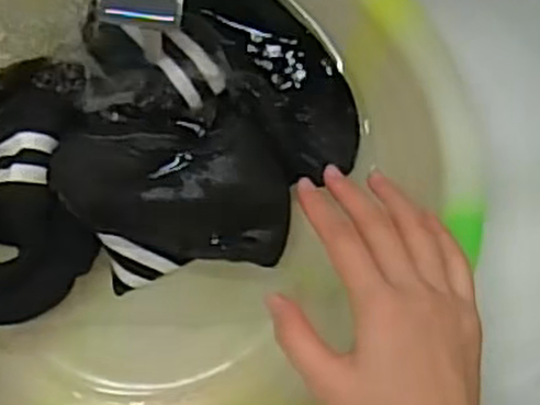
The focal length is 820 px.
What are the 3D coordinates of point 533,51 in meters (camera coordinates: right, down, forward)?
(0.197, -0.113, 0.595)

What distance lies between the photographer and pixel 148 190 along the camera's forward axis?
49.5 cm

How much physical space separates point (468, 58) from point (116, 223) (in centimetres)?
29.4

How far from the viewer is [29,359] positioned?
20.76 inches

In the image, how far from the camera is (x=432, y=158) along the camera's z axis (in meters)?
0.482

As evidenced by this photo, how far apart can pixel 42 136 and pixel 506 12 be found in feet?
1.129

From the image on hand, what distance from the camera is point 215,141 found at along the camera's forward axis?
509mm

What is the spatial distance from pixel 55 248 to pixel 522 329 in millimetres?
327

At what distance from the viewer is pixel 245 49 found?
0.543 metres

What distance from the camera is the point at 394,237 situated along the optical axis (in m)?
0.419

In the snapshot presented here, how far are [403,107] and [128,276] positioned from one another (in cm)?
21.3

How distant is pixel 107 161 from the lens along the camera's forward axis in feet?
1.625

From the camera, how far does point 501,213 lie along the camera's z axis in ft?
1.981

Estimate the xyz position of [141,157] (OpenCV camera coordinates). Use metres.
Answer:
(-0.077, -0.027, 0.496)

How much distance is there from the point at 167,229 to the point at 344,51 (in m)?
0.169

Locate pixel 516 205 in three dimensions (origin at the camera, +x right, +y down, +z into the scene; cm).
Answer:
(18.4, 0.2, 60.0)

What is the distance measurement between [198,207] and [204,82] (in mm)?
77

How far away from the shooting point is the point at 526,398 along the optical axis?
56.9 centimetres
